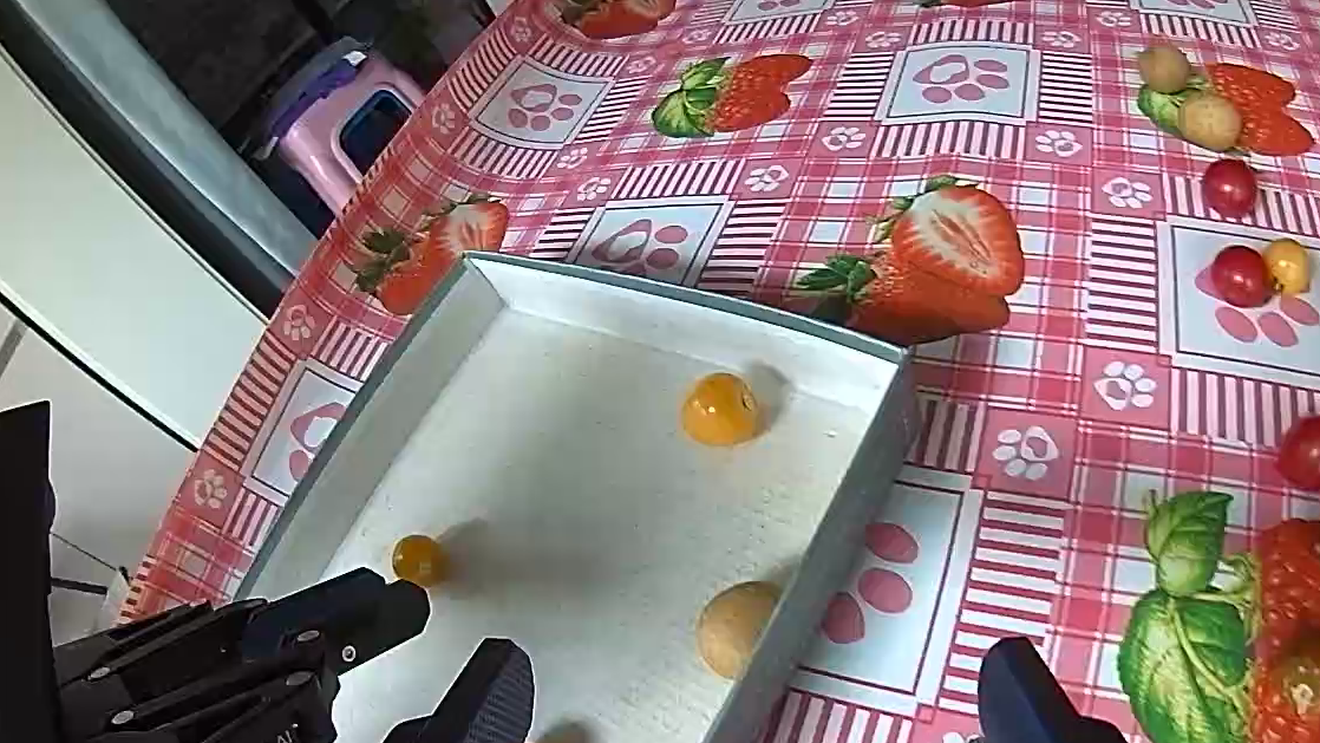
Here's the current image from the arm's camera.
If the two objects were slid sideways until they lined up along the camera's line of sight, which would be blocked from view, the red cherry tomato located at column 1312, row 451 or the orange-yellow tomato located at column 721, row 409? the orange-yellow tomato
Once the image is turned upside down by a half-turn rotation, is the red cherry tomato located at column 1312, row 451 on the left or right of the orange-yellow tomato located at column 721, row 409? left
Would it be incorrect to say the red cherry tomato located at column 1312, row 451 sits farther from the lens than the orange-yellow tomato located at column 721, row 409? yes
Would shifting the orange-yellow tomato located at column 721, row 409 to the left, in the camera's view, reduce its clearance from the red cherry tomato located at column 1312, row 451? no
